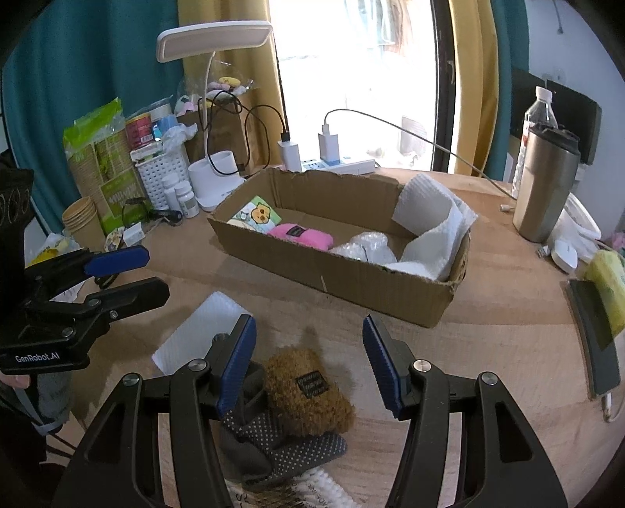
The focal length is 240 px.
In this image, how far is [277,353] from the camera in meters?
0.195

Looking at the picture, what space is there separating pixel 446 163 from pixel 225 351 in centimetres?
135.3

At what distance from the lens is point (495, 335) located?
0.167 metres

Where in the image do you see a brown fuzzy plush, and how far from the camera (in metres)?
[307,395], 0.126 metres

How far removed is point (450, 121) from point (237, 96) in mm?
1030

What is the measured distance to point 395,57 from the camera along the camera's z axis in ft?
3.527

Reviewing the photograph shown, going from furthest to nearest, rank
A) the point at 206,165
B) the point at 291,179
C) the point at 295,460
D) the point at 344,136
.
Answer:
the point at 344,136, the point at 206,165, the point at 291,179, the point at 295,460

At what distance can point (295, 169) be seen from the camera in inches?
15.05

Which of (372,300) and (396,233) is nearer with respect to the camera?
(372,300)

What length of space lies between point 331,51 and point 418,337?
1857 mm

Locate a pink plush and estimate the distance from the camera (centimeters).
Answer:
[303,235], 25.3 centimeters

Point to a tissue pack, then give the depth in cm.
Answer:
(260,214), 28.8 cm

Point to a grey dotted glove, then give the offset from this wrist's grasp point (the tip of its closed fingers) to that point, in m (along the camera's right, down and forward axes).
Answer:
[281, 446], offset (-0.018, 0.083, -0.014)

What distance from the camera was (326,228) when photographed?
0.309m

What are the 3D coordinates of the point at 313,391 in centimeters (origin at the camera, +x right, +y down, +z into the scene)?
(0.3, 8.3, 13.0)

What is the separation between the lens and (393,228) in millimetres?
277

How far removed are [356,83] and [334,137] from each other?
1.427 m

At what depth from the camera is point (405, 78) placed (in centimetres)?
115.6

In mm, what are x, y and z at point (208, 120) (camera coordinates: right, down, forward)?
(-179, -239, 352)

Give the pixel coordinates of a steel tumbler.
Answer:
(543, 184)

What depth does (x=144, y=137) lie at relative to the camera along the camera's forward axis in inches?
12.91

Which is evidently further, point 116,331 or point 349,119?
point 349,119

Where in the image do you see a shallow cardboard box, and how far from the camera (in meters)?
(352, 279), 0.192 meters
